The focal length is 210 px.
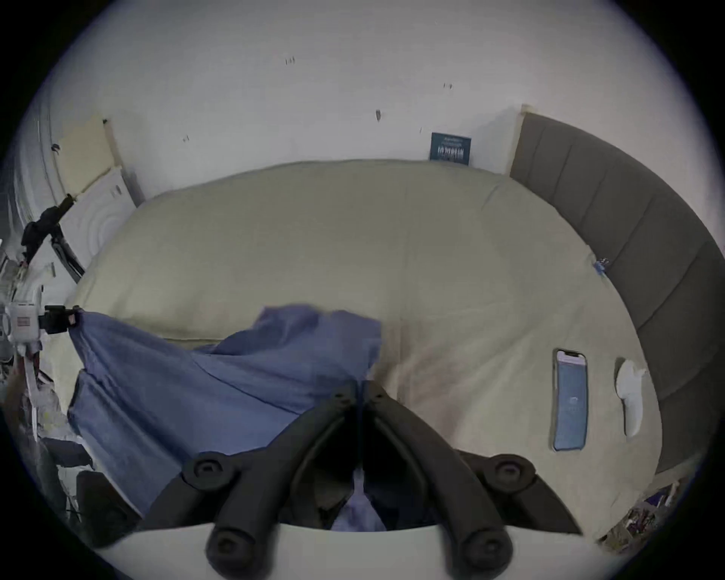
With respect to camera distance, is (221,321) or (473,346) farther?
(221,321)

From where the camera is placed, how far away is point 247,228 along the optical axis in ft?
1.415

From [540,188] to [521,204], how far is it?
0.189 metres

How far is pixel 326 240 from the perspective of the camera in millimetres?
382

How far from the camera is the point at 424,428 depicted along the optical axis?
0.067 metres

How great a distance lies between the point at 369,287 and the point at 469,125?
2.859 ft

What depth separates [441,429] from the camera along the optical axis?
184 mm

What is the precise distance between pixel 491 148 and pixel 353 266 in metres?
0.890

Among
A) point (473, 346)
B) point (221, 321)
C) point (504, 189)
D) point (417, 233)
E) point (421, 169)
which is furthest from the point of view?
point (421, 169)

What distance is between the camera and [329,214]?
17.57 inches

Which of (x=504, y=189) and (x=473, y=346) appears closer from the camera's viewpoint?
(x=473, y=346)

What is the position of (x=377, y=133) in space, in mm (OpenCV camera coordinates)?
(60, -638, 724)

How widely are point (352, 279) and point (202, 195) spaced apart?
827mm

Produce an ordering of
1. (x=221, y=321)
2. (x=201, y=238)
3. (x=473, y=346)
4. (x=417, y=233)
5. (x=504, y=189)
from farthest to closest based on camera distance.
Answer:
(x=504, y=189), (x=201, y=238), (x=417, y=233), (x=221, y=321), (x=473, y=346)

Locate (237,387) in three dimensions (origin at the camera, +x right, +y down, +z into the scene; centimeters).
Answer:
(-11.5, 8.9, 16.3)

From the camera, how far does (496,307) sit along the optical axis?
0.882 ft

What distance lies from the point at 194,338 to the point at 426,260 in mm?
384

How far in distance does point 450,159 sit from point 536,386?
0.909 m

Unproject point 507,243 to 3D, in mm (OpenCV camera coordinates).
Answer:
(285, -93, 355)

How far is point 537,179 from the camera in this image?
1.667ft

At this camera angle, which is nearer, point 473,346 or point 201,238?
point 473,346

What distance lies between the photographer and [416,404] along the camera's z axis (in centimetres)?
20.3

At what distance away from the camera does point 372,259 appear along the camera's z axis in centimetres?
34.3
